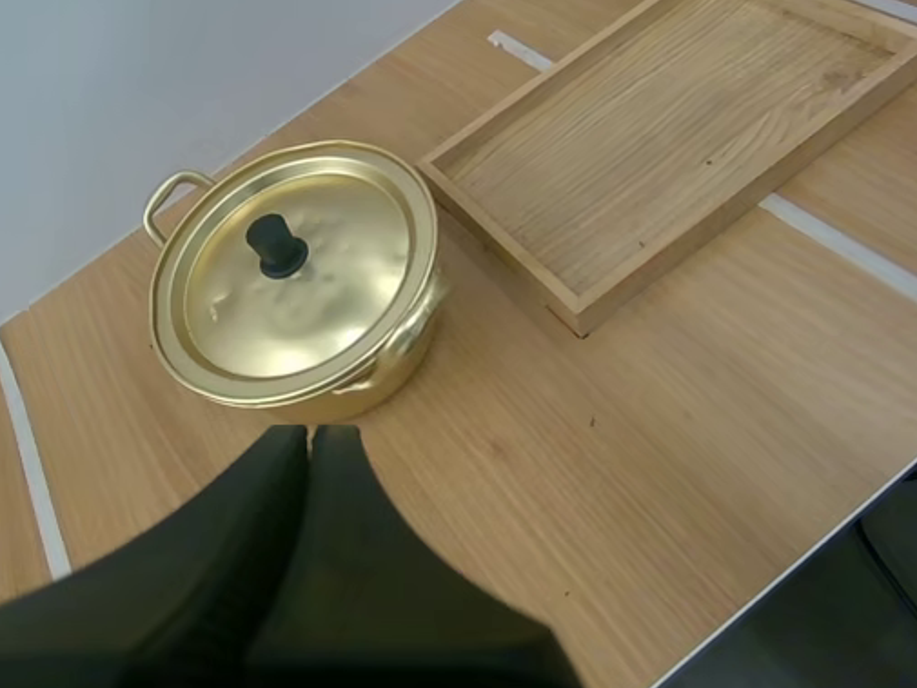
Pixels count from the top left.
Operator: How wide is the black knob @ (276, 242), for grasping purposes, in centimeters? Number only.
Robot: 3.3
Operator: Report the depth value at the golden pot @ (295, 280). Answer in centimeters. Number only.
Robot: 36.8
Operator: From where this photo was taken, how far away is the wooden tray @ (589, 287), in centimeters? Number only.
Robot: 38.8
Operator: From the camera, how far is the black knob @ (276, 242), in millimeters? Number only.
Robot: 357
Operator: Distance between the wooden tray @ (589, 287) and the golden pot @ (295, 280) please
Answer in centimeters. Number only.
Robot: 16.0
